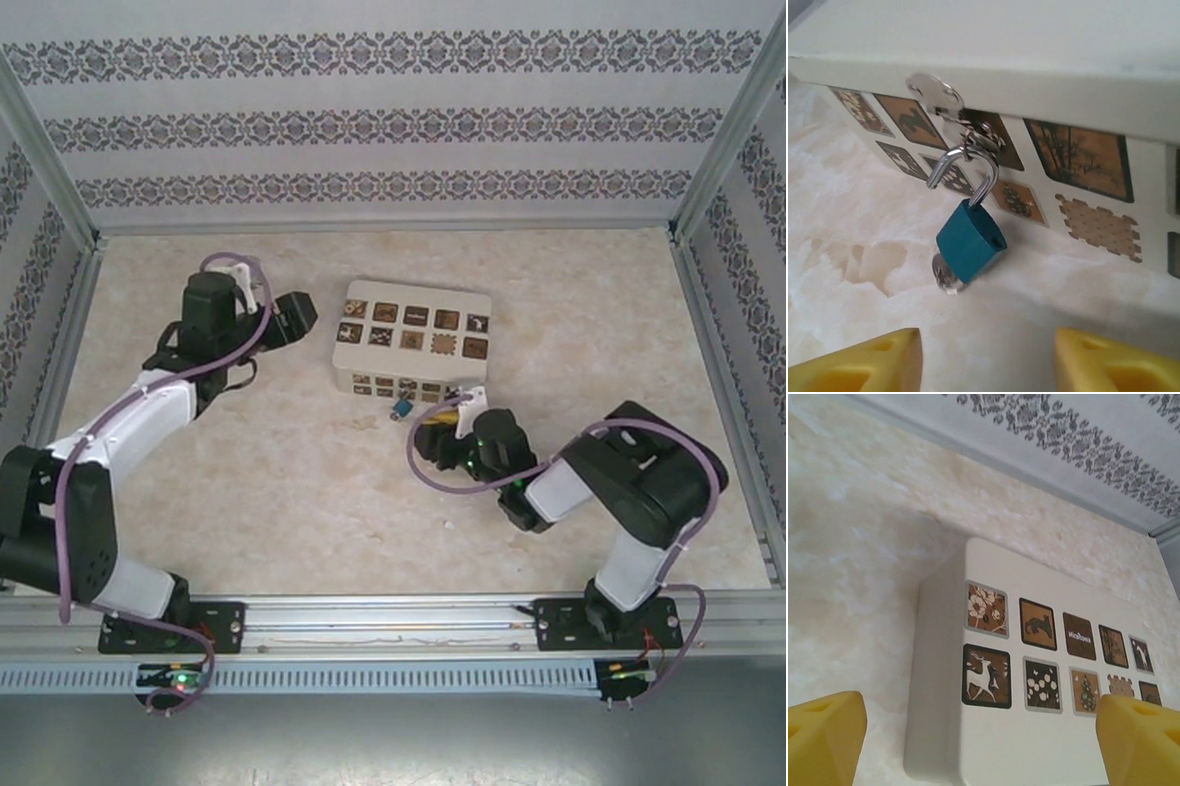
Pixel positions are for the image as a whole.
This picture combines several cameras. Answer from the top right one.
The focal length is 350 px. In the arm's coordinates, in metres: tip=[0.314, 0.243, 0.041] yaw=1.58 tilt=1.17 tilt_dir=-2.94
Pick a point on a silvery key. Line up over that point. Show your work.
Silvery key: at (944, 274)
Where the gripper would land: (1026, 373)
Gap right in the picture ~ -0.030 m
Gap up in the picture ~ 0.040 m
Picture right, in the arm's axes = (cos(yaw), sin(yaw)) = (cos(1.58), sin(1.58)) = (-0.009, 1.000)
Picture up, in the arm's axes = (-sin(yaw), cos(yaw)) = (-1.000, -0.009)
Move = gap right * picture right + gap up * picture up = -0.030 * (-0.009, 1.000) + 0.040 * (-1.000, -0.009) = (-0.040, -0.030) m
Goal = tip + move = (0.314, 0.243) + (-0.040, -0.030) = (0.274, 0.213) m
Distance to move = sqrt((-0.040)**2 + (-0.030)**2) = 0.050 m
Lined up before the move (within 0.02 m)? 0.050 >= 0.02, so no
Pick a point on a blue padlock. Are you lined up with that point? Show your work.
Blue padlock: at (971, 238)
Where the gripper would land: (1026, 373)
Gap right in the picture ~ -0.010 m
Gap up in the picture ~ 0.041 m
Picture right, in the arm's axes = (cos(yaw), sin(yaw)) = (cos(1.58), sin(1.58)) = (-0.009, 1.000)
Picture up, in the arm's axes = (-sin(yaw), cos(yaw)) = (-1.000, -0.009)
Move = gap right * picture right + gap up * picture up = -0.010 * (-0.009, 1.000) + 0.041 * (-1.000, -0.009) = (-0.041, -0.010) m
Goal = tip + move = (0.314, 0.243) + (-0.041, -0.010) = (0.273, 0.233) m
Distance to move = sqrt((-0.041)**2 + (-0.010)**2) = 0.042 m
Lined up (within 0.02 m)? 0.042 >= 0.02, so no
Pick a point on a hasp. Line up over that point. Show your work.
Hasp: at (934, 93)
Where the gripper would land: (1026, 373)
Gap right in the picture ~ 0.001 m
Gap up in the picture ~ 0.062 m
Picture right, in the arm's axes = (cos(yaw), sin(yaw)) = (cos(1.58), sin(1.58)) = (-0.009, 1.000)
Picture up, in the arm's axes = (-sin(yaw), cos(yaw)) = (-1.000, -0.009)
Move = gap right * picture right + gap up * picture up = 0.001 * (-0.009, 1.000) + 0.062 * (-1.000, -0.009) = (-0.062, 0.000) m
Goal = tip + move = (0.314, 0.243) + (-0.062, 0.000) = (0.252, 0.243) m
Distance to move = sqrt((-0.062)**2 + 0.000**2) = 0.062 m
Lined up before the move (within 0.02 m)? 0.062 >= 0.02, so no
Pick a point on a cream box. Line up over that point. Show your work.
Cream box: at (1056, 53)
Where the gripper would land: (1026, 373)
Gap right in the picture ~ 0.037 m
Gap up in the picture ~ 0.040 m
Picture right, in the arm's axes = (cos(yaw), sin(yaw)) = (cos(1.58), sin(1.58)) = (-0.009, 1.000)
Picture up, in the arm's axes = (-sin(yaw), cos(yaw)) = (-1.000, -0.009)
Move = gap right * picture right + gap up * picture up = 0.037 * (-0.009, 1.000) + 0.040 * (-1.000, -0.009) = (-0.040, 0.037) m
Goal = tip + move = (0.314, 0.243) + (-0.040, 0.037) = (0.274, 0.280) m
Distance to move = sqrt((-0.040)**2 + 0.037**2) = 0.054 m
Lined up before the move (within 0.02 m)? 0.054 >= 0.02, so no
